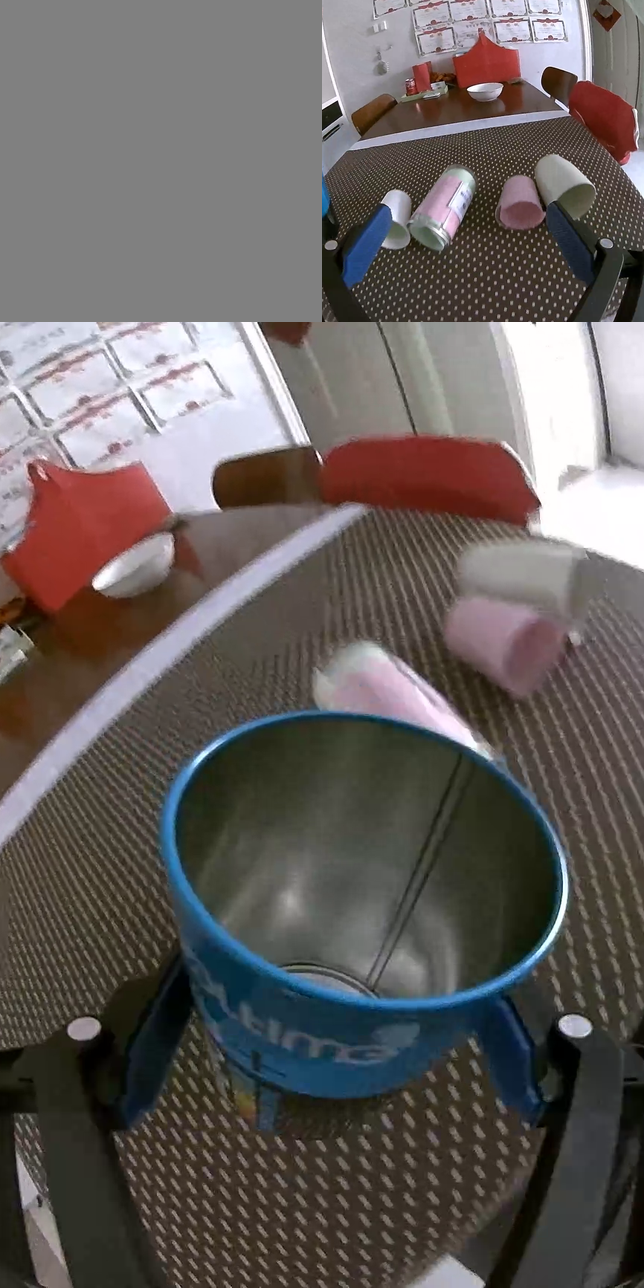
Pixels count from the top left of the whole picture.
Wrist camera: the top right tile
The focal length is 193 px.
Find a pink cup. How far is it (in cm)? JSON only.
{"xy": [519, 205], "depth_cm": 26.0}
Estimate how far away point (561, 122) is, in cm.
55.1
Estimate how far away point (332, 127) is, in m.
1.295
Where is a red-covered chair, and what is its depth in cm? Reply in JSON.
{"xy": [603, 120], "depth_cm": 53.4}
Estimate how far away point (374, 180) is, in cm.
44.7
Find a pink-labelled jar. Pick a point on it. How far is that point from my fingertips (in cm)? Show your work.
Where the fingertips would meet: at (470, 203), depth ≈ 12.9 cm
Pink-labelled jar: at (444, 207), depth ≈ 26.0 cm
Ahead = object depth − fingertip depth = 26.0 − 12.9 = 13.1 cm
Right of the fingertips ≈ -3.5 cm
Down from the fingertips ≈ 4.3 cm
Total distance = √(ahead² + right² + down²) = √(13.1² + (-3.5)² + 4.3²) = 14.2 cm
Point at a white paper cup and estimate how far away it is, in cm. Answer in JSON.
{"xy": [396, 218], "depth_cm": 25.5}
